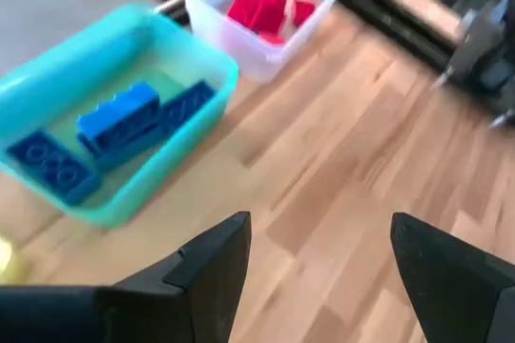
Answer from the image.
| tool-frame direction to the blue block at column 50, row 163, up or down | down |
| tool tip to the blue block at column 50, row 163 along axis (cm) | 14.0 |
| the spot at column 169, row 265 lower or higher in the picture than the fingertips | lower |
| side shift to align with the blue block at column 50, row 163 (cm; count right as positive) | -21.3 |
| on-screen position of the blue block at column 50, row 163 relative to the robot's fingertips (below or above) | above |
